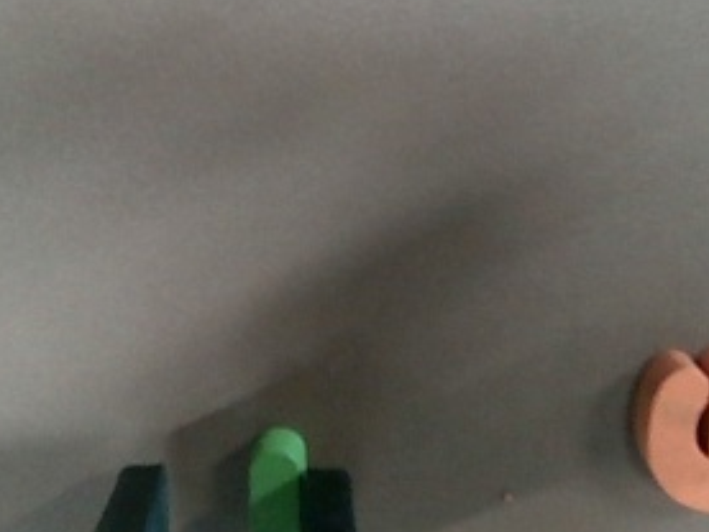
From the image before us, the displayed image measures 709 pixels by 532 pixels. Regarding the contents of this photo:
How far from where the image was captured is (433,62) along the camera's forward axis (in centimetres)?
14.5

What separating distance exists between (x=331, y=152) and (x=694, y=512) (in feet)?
0.273

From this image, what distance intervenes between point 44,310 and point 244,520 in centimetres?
4.8

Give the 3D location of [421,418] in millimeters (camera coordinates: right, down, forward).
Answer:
(10, 24, 162)

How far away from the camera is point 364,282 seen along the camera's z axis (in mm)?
155

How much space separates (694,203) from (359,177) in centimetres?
5.1

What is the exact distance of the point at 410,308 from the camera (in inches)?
6.14

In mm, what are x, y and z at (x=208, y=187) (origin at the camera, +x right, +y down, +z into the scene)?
(-22, -12, 150)

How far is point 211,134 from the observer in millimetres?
148

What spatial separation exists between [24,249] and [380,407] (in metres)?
0.061

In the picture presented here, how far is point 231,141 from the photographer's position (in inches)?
5.84

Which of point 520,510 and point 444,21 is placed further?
point 520,510

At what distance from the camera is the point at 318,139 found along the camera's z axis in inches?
5.83

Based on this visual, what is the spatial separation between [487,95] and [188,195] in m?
0.048

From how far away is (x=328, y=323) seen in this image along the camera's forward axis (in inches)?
6.17

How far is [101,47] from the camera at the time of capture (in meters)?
0.144

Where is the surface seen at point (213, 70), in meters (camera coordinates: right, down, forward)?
(-0.021, -0.029, 0.145)

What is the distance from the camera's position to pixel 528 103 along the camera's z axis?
0.147 metres

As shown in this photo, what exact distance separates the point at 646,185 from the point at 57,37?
0.299 feet
